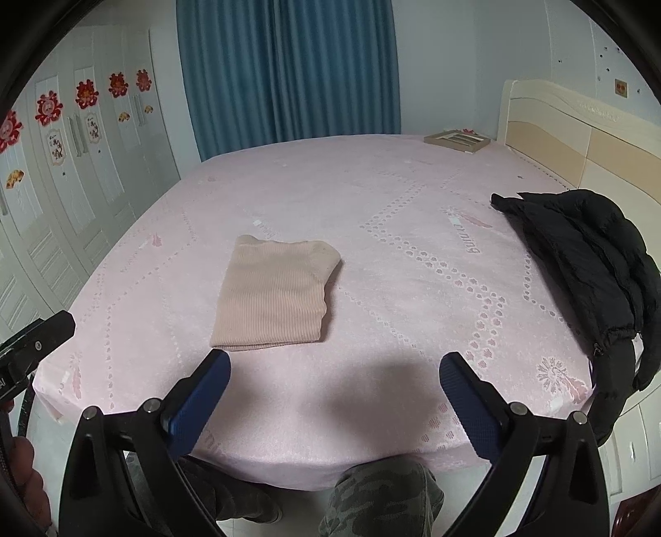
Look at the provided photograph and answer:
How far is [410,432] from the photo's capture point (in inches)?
10.87

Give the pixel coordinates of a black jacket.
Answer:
(587, 264)

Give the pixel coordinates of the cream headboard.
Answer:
(578, 136)

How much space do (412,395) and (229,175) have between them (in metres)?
1.166

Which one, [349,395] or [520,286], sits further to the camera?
[520,286]

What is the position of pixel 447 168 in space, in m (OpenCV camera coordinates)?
(0.473, -0.473, 0.931)

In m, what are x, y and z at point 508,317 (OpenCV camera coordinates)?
(0.315, 0.067, 0.384)

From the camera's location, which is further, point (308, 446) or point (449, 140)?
point (449, 140)

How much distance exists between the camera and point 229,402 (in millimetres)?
317

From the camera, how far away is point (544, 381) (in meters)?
0.282

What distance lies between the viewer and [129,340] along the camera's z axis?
1.322 feet

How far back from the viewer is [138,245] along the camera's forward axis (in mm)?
697

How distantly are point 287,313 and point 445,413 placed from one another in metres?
0.295

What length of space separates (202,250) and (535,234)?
2.673 ft

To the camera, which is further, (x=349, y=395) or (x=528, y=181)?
(x=528, y=181)

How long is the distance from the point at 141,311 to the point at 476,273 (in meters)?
0.747

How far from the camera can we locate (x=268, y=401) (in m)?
0.320

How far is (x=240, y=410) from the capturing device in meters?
0.310

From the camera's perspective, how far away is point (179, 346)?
39.5cm
